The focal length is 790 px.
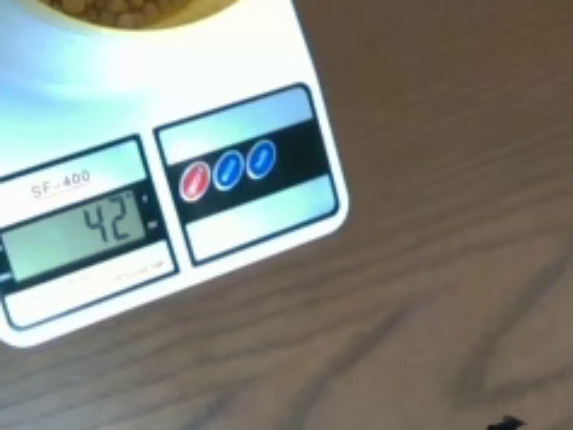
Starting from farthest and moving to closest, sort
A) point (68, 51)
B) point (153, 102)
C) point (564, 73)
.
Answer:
point (564, 73), point (153, 102), point (68, 51)

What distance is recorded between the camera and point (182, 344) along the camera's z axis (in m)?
0.31

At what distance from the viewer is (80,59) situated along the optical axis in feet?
0.78

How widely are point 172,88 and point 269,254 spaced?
0.08 m

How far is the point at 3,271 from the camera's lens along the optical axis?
267 mm

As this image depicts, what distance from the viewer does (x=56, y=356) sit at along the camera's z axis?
29.1cm

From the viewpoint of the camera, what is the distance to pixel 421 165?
367 millimetres

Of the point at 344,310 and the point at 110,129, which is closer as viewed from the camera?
the point at 110,129

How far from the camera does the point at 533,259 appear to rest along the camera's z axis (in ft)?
1.28

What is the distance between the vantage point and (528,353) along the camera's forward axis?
0.39 metres

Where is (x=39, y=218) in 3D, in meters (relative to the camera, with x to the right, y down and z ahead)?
(-0.088, 0.001, 0.272)

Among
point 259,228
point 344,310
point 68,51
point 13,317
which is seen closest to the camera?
point 68,51

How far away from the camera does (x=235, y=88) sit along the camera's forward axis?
12.07 inches

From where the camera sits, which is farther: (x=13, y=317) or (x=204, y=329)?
(x=204, y=329)

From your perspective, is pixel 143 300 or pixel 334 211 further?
pixel 334 211

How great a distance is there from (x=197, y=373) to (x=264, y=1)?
150 millimetres

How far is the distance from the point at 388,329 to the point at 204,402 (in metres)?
0.09

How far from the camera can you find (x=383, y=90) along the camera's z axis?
1.186 feet

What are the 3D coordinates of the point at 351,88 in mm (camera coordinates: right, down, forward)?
(26, -55, 355)

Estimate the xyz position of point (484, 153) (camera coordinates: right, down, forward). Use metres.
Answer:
(0.086, -0.028, 0.382)

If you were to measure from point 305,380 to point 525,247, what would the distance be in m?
0.12

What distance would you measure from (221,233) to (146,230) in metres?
0.03

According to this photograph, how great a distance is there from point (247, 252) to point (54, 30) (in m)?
0.12
